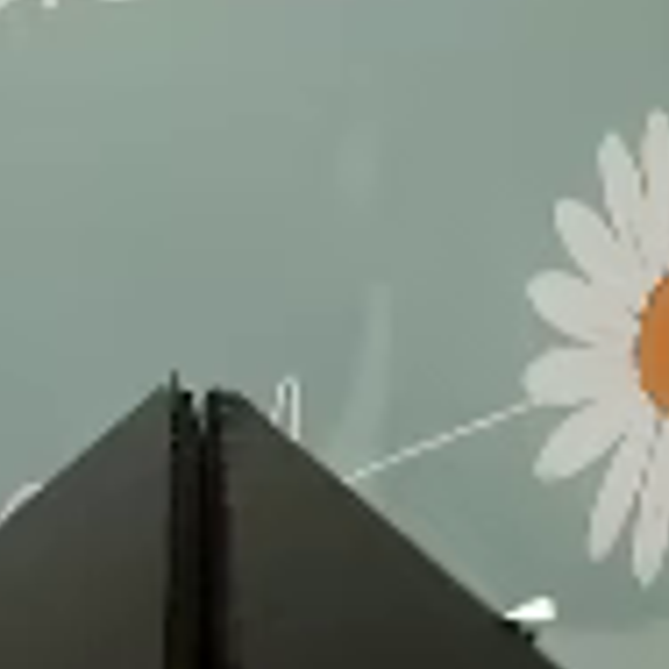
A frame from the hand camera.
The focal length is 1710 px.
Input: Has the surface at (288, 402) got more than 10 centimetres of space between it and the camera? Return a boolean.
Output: True
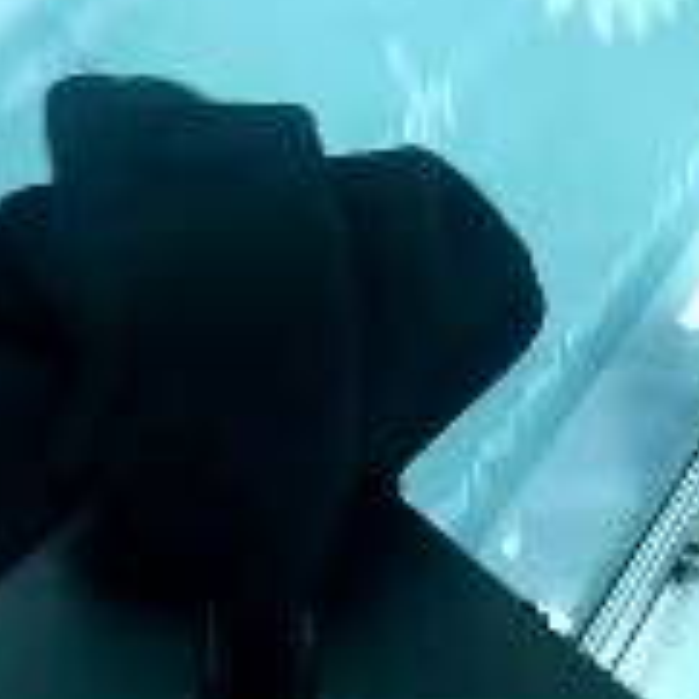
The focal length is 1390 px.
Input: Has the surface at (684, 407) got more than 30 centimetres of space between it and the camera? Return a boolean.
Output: True
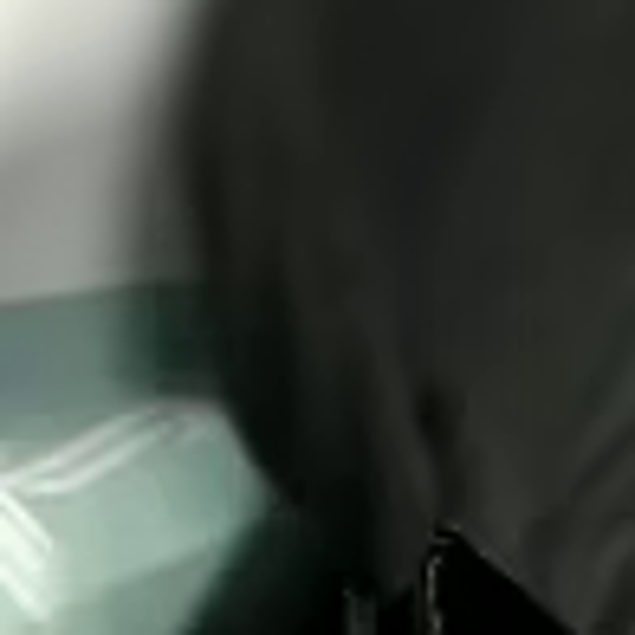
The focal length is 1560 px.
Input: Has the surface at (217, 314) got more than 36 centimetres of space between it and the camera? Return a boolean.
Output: False
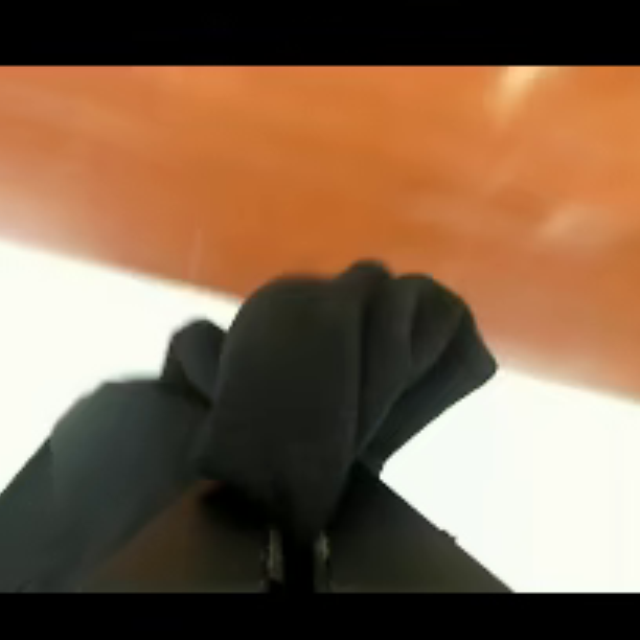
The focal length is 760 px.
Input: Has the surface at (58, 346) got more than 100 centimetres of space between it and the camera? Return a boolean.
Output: False
